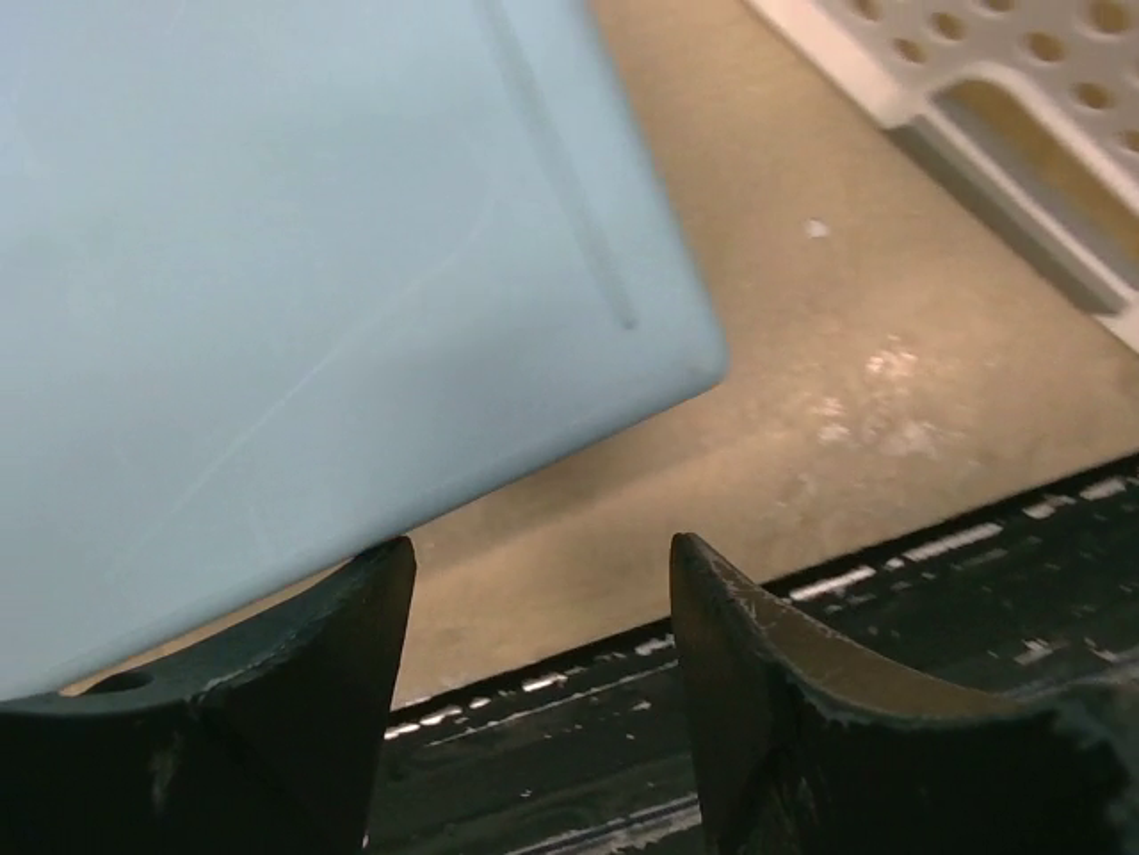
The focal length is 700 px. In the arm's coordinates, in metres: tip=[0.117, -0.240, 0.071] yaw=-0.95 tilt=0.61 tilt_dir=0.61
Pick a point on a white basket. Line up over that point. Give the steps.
White basket: at (903, 66)
Going straight down, the gripper lands at: (546, 471)
Gap right in the picture ≈ 0.086 m
Gap up in the picture ≈ 0.107 m
Picture right, in the arm's axes = (cos(yaw), sin(yaw)) = (cos(-0.95), sin(-0.95)) = (0.582, -0.813)
Picture up, in the arm's axes = (-sin(yaw), cos(yaw)) = (0.813, 0.582)
Move = gap right × picture right + gap up × picture up = 0.086 × (0.582, -0.813) + 0.107 × (0.813, 0.582) = (0.137, -0.008) m
New position = tip + move = (0.117, -0.240) + (0.137, -0.008) = (0.254, -0.248) m
Distance to move = √(0.137² + (-0.008)²) = 0.137 m
Lined up before moving (within 0.02 m)? 0.137 ≥ 0.02, so no
